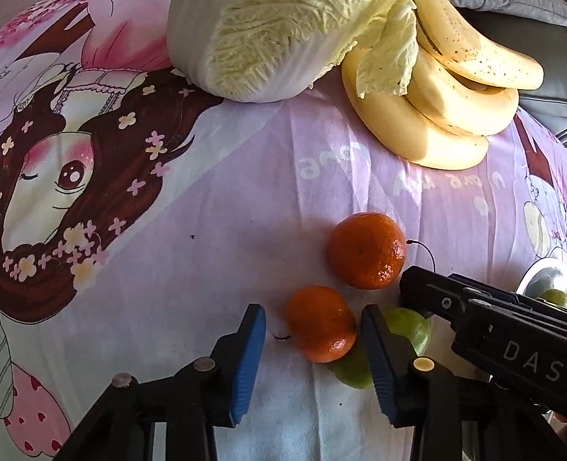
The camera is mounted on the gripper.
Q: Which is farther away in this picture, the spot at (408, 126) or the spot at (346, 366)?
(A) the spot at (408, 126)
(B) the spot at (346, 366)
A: A
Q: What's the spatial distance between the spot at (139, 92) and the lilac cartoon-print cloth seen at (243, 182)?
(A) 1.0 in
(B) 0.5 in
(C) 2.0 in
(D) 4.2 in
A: D
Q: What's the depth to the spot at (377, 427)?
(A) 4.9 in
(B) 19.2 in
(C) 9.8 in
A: A
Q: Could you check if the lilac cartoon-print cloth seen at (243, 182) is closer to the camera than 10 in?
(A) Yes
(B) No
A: A
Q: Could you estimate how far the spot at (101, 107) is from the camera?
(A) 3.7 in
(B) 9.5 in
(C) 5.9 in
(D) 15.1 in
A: C
